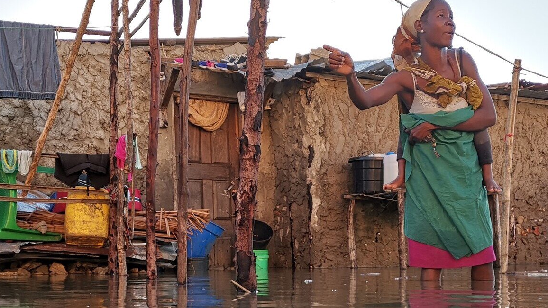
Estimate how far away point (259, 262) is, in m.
10.727
